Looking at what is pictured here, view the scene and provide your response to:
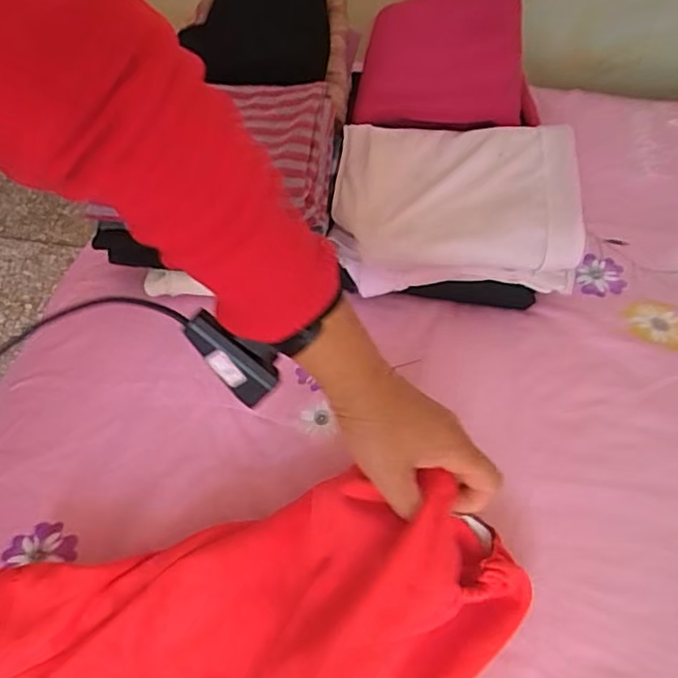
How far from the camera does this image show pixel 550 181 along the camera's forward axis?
59.8 centimetres

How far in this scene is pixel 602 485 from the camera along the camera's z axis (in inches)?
20.69

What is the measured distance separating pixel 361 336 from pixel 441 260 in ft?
0.800

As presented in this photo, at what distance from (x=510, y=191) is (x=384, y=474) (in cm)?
36.0

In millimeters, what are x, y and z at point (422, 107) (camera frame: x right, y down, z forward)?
(93, -258, 658)

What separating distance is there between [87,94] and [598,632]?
19.44 inches

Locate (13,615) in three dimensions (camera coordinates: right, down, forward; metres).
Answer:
(-0.230, 0.195, 0.429)

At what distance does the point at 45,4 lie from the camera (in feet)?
0.773

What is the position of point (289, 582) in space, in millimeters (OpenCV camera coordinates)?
(-37, 181, 450)

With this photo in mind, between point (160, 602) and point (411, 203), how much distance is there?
1.381 ft

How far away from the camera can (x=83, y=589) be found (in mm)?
445

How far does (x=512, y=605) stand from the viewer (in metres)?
0.448

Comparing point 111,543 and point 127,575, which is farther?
point 111,543

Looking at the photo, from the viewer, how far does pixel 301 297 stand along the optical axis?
0.334m

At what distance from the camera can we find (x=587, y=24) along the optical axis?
1036 millimetres

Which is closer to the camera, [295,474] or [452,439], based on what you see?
[452,439]

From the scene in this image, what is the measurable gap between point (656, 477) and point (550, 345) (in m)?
0.153

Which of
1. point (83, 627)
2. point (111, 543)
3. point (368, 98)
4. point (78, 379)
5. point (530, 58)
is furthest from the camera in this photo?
point (530, 58)

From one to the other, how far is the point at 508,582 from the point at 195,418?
0.992 feet

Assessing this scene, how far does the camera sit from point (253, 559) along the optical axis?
17.93 inches

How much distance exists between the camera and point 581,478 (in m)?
0.529

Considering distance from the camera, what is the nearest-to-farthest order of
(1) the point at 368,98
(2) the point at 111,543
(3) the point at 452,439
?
(3) the point at 452,439, (2) the point at 111,543, (1) the point at 368,98

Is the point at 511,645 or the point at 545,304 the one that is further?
the point at 545,304
